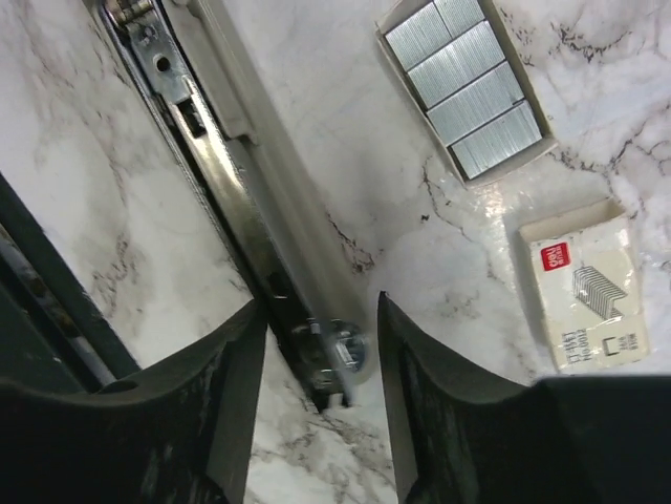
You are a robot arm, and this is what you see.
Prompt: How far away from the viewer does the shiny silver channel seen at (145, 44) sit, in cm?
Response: 12.6

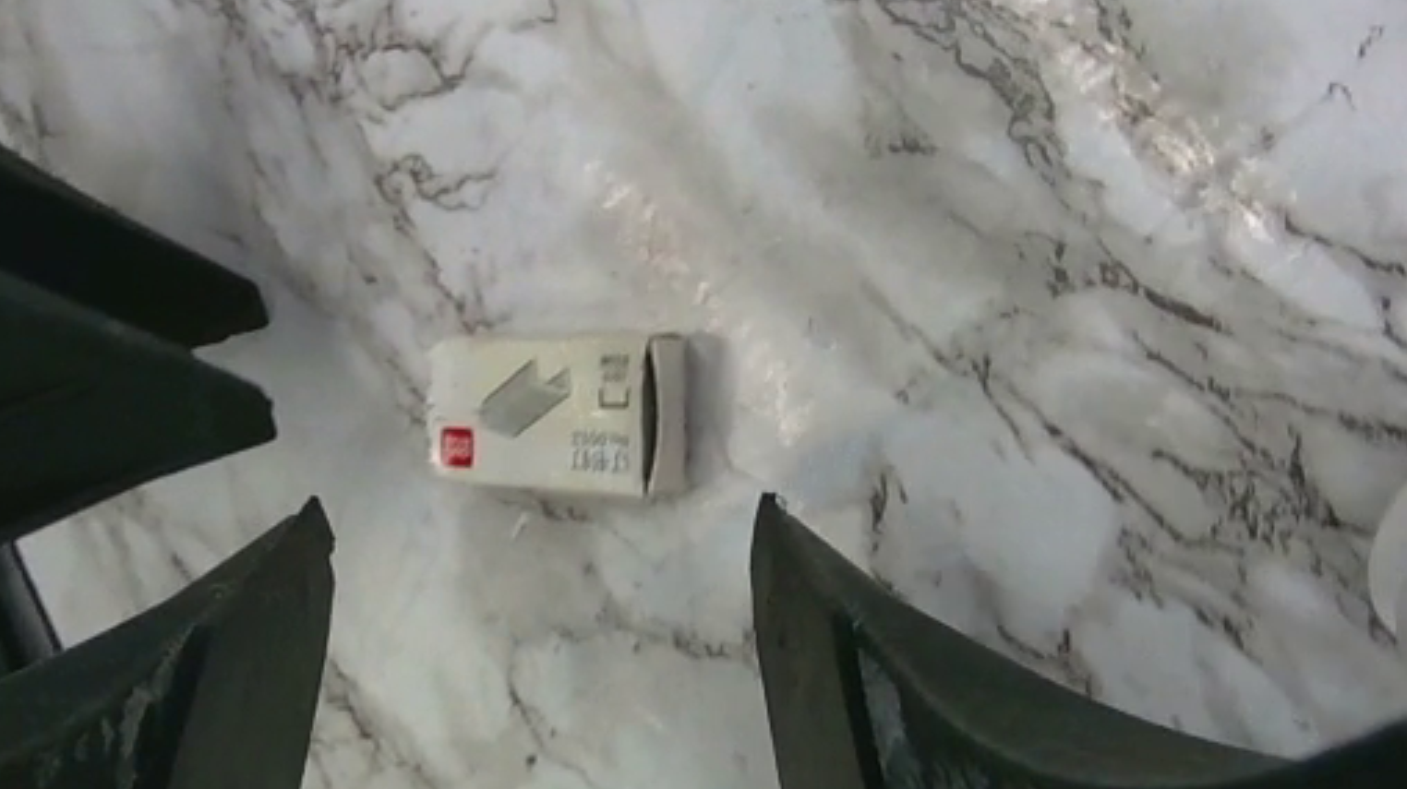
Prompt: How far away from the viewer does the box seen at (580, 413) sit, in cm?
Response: 21.2

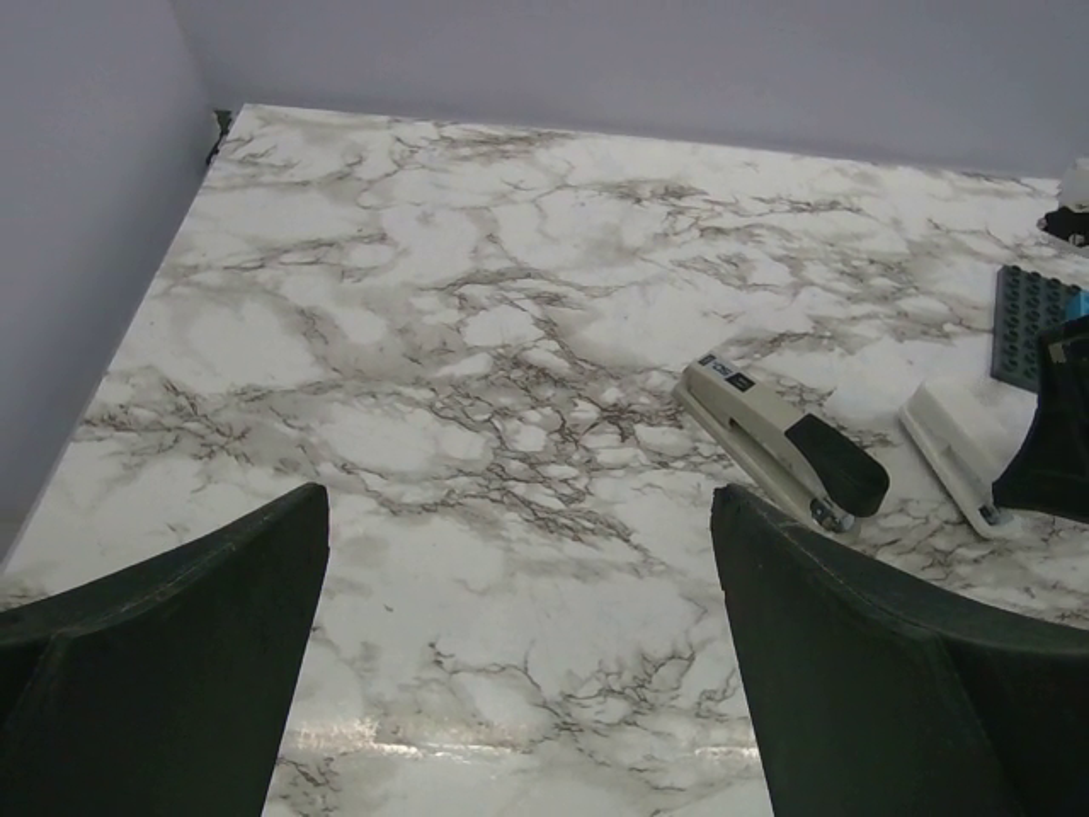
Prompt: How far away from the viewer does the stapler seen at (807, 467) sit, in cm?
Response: 39.9

